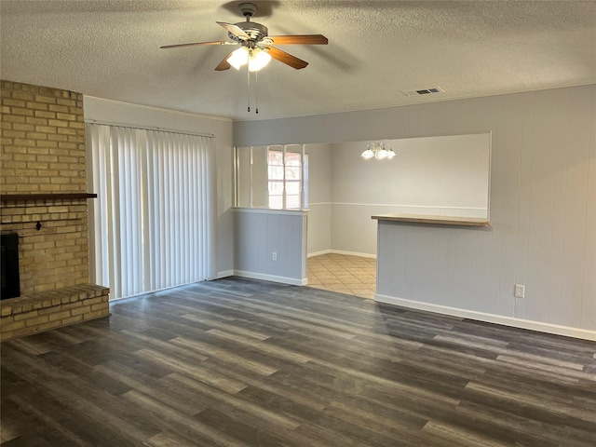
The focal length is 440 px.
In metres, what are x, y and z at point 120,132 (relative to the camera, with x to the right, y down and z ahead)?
(-2.07, -1.06, 5.09)

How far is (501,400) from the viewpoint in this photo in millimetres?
2824

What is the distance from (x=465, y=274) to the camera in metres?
4.61

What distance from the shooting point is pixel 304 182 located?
7.94 m

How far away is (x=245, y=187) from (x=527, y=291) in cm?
423

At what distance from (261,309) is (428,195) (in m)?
4.32

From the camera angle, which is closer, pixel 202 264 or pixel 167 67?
pixel 167 67

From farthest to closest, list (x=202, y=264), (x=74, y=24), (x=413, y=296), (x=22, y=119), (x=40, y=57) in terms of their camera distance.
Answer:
(x=202, y=264), (x=413, y=296), (x=22, y=119), (x=40, y=57), (x=74, y=24)

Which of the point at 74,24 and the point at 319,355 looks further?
the point at 319,355

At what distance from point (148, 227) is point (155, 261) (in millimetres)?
454

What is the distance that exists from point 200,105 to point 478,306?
3.89 m

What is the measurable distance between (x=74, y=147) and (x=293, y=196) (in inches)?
170

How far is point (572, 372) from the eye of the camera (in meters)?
3.27

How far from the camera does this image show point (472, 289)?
15.0 ft

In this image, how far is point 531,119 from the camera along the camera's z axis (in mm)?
4195

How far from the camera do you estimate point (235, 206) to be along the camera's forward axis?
21.9 feet

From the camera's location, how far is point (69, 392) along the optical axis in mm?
2895

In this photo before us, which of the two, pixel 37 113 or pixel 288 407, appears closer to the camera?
pixel 288 407

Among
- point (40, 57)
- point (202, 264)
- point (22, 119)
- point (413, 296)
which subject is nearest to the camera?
point (40, 57)

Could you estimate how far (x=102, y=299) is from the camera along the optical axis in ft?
14.9

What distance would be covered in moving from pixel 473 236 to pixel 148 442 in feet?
11.8

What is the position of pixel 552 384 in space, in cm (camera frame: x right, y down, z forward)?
(179, 113, 307)

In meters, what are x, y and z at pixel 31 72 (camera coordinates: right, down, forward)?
(-2.28, -1.29, 3.72)
